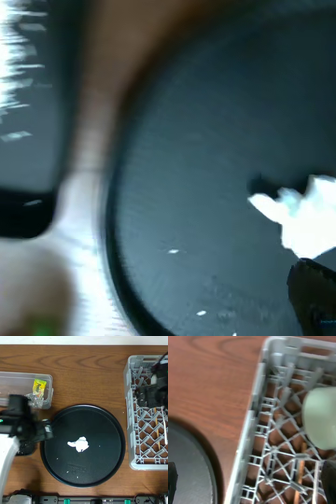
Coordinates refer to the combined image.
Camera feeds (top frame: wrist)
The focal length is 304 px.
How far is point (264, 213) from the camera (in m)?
0.243
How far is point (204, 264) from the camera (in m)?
0.260
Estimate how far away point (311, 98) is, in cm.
23.4
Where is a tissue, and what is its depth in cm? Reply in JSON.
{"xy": [310, 217], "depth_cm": 23.8}
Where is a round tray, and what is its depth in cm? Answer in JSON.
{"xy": [235, 111], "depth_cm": 22.8}
